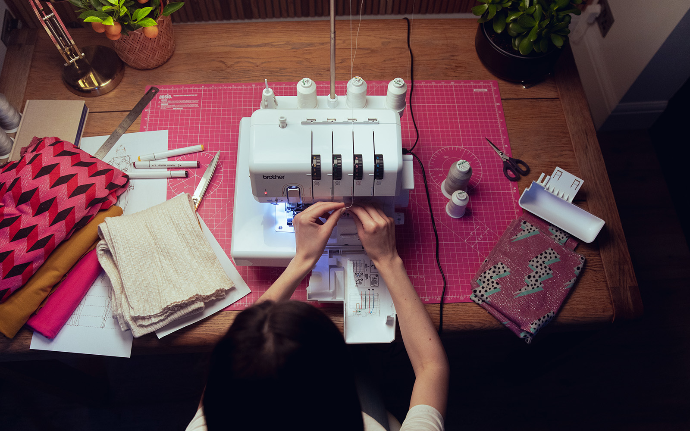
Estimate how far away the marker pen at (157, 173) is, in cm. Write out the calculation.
Opposite edges: (126, 174), (187, 174)
True size across the line of sight ≈ 21.5 cm
Size in pixels = 187 - 126 = 61 px
Focal length ≈ 430 px
Depth = focal length × true size / size in pixels = 430 × 21.5 / 61 = 151.6 cm
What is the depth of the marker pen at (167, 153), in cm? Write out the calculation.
Opposite edges: (137, 159), (203, 147)
True size across the line of sight ≈ 24.2 cm
Size in pixels = √((203 - 137)² + (159 - 147)²) = 67 px
Depth = focal length × true size / size in pixels = 430 × 24.2 / 67 = 155.3 cm
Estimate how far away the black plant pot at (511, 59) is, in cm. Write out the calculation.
Opposite edges: (475, 38), (552, 69)
True size across the line of sight ≈ 32.0 cm
Size in pixels = √((552 - 475)² + (69 - 38)²) = 83 px
Depth = focal length × true size / size in pixels = 430 × 32.0 / 83 = 165.8 cm
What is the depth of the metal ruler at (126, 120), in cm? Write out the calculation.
Opposite edges: (156, 87), (97, 157)
True size across the line of sight ≈ 34.5 cm
Size in pixels = √((156 - 97)² + (157 - 87)²) = 92 px
Depth = focal length × true size / size in pixels = 430 × 34.5 / 92 = 161.2 cm
